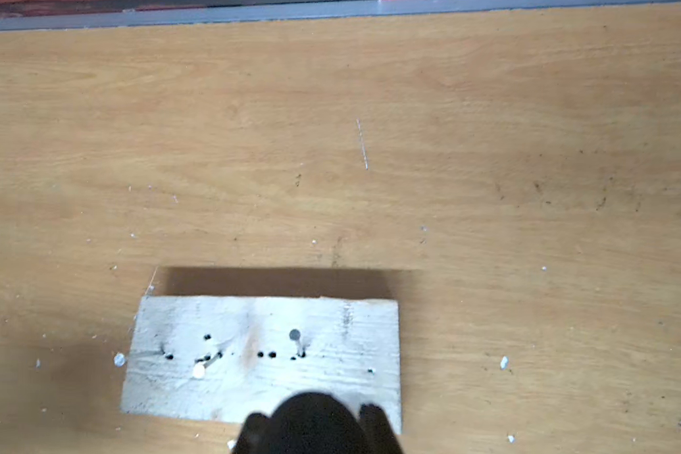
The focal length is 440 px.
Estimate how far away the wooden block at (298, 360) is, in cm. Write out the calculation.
True span ~ 20.0 cm
Edges: (129, 350), (399, 366)
Span in the image = sqrt((399 - 129)**2 + (366 - 350)**2) = 270 px
Depth = focal length * true span / span in the image = 440 * 20.0 / 270 = 32.6 cm
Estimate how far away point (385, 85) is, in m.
0.429
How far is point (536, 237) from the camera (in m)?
0.349
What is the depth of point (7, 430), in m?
0.370
